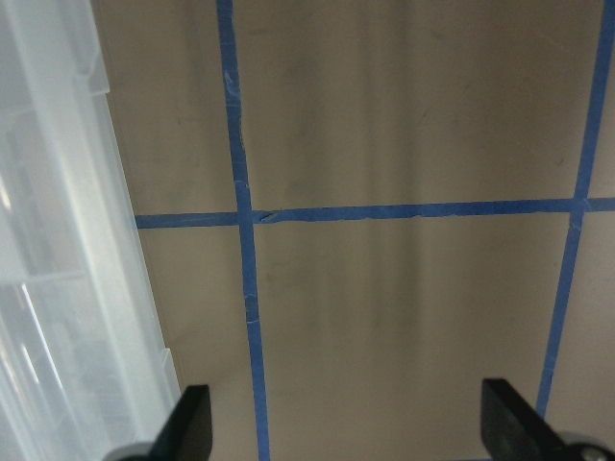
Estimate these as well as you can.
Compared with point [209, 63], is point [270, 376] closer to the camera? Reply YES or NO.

NO.

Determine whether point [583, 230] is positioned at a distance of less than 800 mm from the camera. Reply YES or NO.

YES.

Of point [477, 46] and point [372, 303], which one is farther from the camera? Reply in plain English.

Probably point [372, 303].

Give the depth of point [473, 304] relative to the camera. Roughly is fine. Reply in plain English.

The depth is 341 mm.

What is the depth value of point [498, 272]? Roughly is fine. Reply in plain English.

Estimated at 331 mm.

